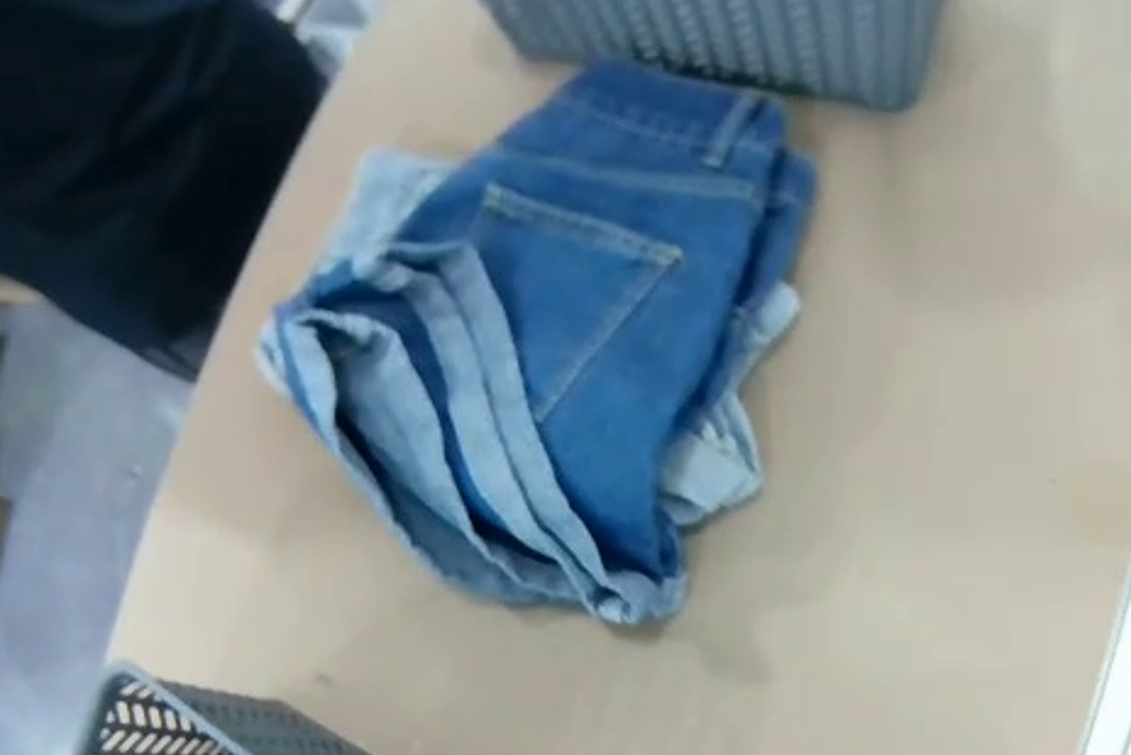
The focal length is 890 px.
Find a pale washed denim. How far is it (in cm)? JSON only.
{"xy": [504, 377], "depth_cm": 42.9}
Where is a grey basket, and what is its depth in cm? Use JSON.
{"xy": [812, 6], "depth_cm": 40.7}
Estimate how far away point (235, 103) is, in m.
0.631
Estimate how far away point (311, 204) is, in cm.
58.3
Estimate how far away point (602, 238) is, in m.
0.440
